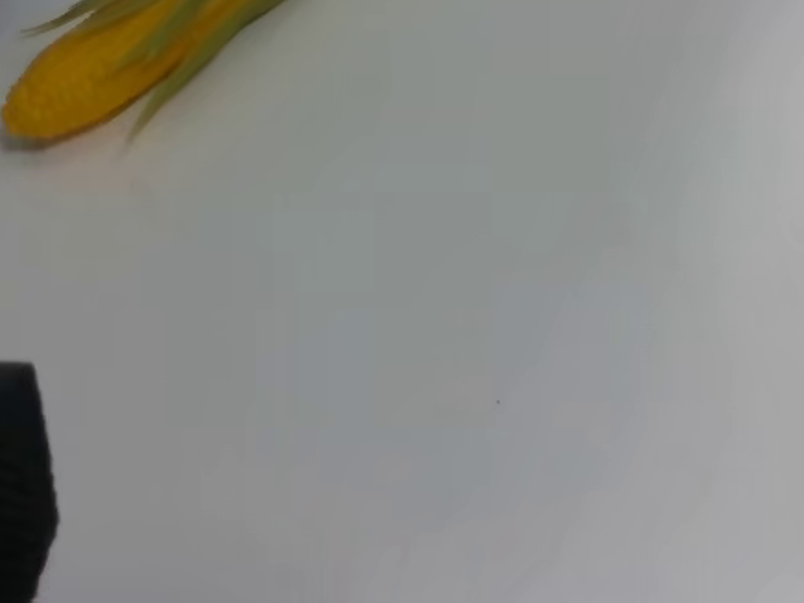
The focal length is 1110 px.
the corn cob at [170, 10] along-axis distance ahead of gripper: 360 mm
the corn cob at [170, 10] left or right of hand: Left
